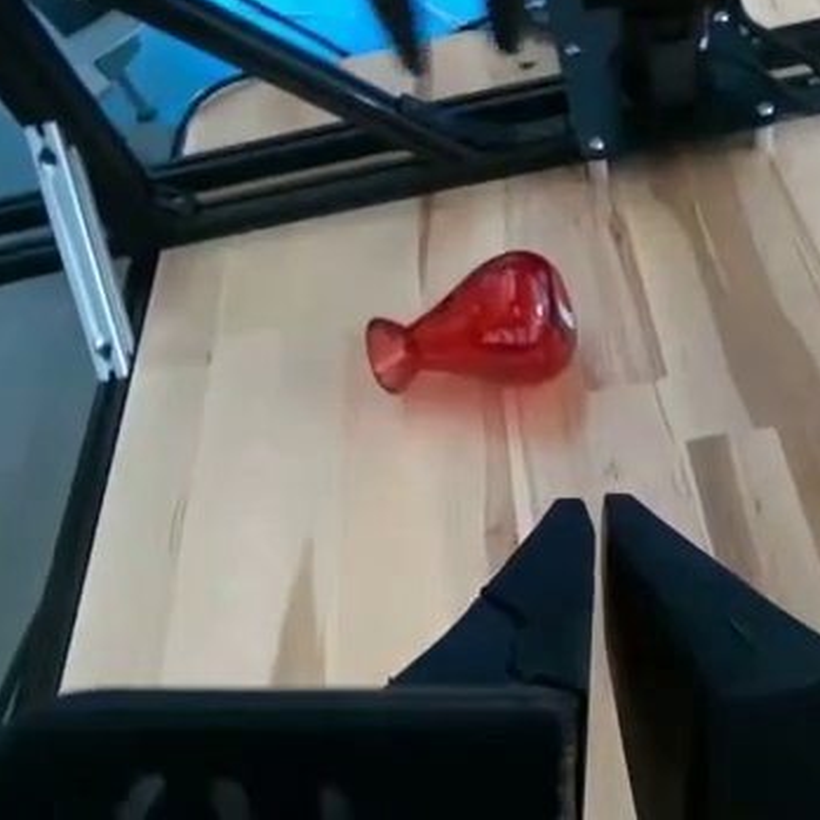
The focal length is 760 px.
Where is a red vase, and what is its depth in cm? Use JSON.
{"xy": [496, 334], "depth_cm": 37.9}
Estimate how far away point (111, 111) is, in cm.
50.9
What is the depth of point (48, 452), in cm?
45.0
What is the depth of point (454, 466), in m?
0.394
